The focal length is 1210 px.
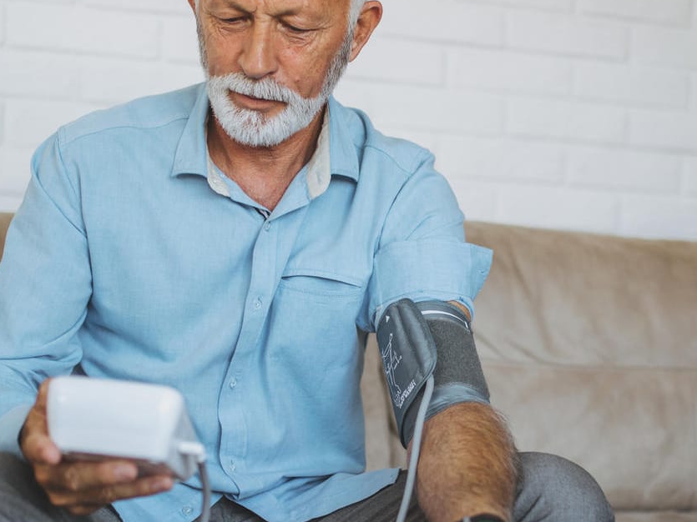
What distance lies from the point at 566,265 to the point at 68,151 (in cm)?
100

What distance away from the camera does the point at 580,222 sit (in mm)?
2458

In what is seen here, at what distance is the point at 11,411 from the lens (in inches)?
46.9

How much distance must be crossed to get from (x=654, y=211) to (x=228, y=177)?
1267 mm

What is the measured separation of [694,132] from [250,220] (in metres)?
1.36

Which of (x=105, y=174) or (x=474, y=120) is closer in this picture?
(x=105, y=174)

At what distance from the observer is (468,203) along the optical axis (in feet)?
7.84

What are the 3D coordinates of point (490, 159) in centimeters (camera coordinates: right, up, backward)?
(28, 20, -241)

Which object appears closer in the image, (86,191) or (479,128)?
(86,191)

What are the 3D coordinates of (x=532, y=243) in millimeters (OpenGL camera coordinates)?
(327, 32, -2149)

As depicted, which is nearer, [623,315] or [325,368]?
[325,368]

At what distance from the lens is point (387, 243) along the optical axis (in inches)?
59.4

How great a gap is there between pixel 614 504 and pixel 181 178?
3.30 feet

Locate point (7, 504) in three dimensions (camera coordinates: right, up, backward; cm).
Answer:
(-29, -21, -105)

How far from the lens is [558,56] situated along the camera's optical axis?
2.45m

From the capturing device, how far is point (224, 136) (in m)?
1.53

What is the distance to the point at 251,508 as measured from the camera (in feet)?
4.57

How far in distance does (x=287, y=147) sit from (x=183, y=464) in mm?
663

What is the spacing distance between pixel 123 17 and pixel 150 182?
0.85 metres

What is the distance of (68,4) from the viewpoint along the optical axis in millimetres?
2201

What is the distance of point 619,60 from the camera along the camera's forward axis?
8.15ft
